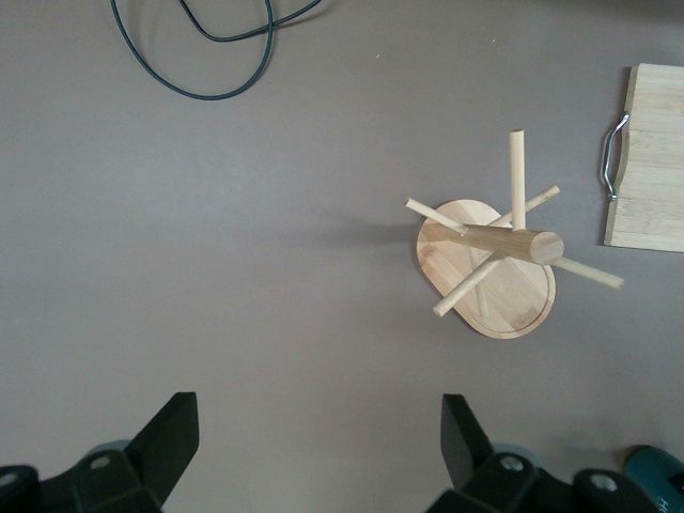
Estimate depth: the spot at 320,25. [metres] A rough figure will do. Answer: The range from the camera to the spot at 320,25 is 0.55 m.
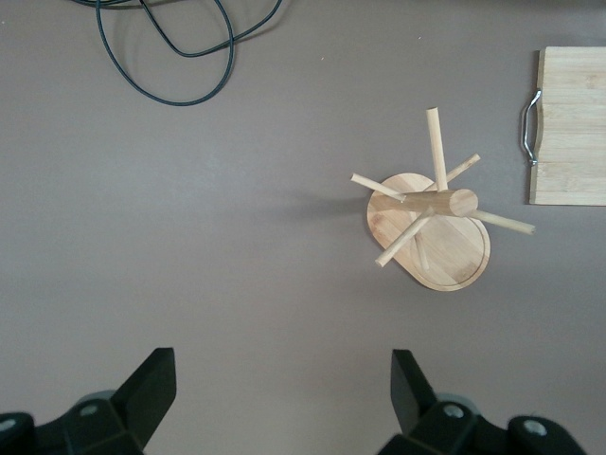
Estimate depth: the spot at 26,187. [metres] A rough figure will do. Answer: The range from the camera to the spot at 26,187 is 0.61 m.
